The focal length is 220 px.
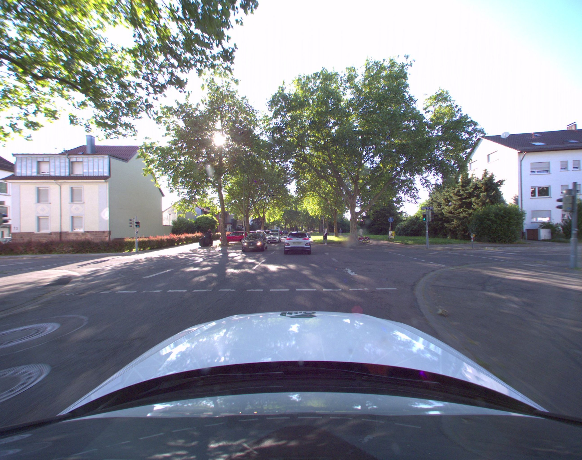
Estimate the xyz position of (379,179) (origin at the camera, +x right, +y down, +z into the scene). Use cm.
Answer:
(951, -551, 2463)

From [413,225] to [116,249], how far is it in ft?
146

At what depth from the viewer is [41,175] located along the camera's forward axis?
74.7 feet

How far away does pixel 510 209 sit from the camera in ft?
68.4

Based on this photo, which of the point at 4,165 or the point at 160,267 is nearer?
the point at 160,267

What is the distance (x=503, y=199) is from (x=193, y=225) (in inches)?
1776

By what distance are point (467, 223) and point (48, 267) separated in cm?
3685

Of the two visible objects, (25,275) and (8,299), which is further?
(25,275)

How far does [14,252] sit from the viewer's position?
19423 millimetres

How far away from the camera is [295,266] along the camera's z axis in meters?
9.50

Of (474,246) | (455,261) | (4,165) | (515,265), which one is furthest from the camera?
(4,165)

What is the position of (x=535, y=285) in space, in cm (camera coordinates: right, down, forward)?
(665, 155, 602)

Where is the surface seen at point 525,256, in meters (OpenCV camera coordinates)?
(13.21, 1.57, 12.49)

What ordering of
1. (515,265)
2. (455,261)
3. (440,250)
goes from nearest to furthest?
(515,265), (455,261), (440,250)

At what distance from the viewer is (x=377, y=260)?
11.1m

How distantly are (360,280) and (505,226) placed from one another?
22.7 meters

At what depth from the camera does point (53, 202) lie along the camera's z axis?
2277cm

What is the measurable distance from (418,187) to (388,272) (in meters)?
24.8

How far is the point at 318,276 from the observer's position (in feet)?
24.3

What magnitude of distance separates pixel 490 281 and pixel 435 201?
32.1 meters

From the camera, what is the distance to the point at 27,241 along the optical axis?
74.1 feet

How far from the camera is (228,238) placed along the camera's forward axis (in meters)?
28.7
